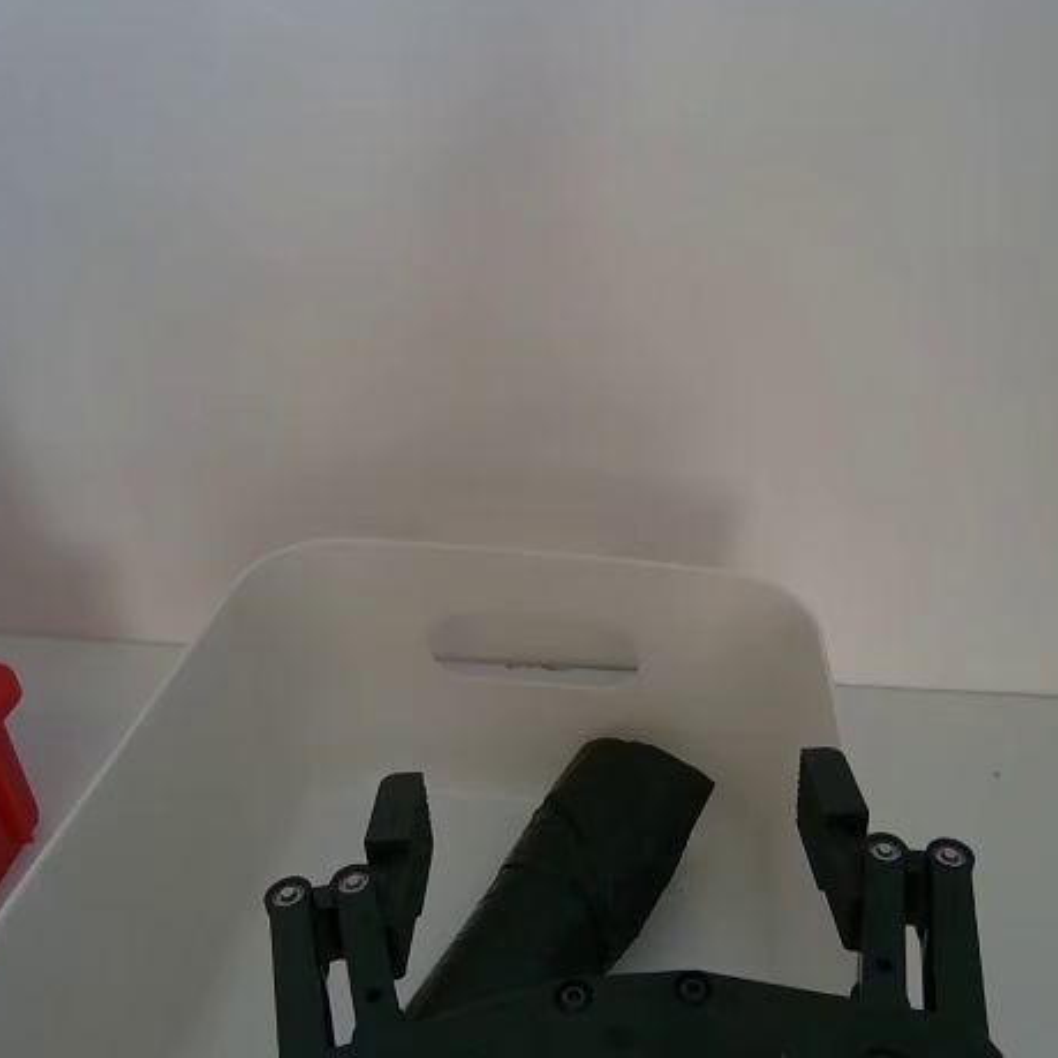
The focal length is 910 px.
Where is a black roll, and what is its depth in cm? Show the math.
Pixel: (575, 895)
Edge pixels: (506, 861), (629, 942)
Size in the image = sqrt((629 - 506)^2 + (942 - 861)^2) = 147 px
Actual size ≈ 4.7 cm
Depth = focal length * actual size / size in the image = 910 * 4.7 / 147 = 29.1 cm
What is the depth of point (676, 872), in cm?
33.7
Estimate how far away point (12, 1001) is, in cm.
20.1
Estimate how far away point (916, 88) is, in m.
0.30
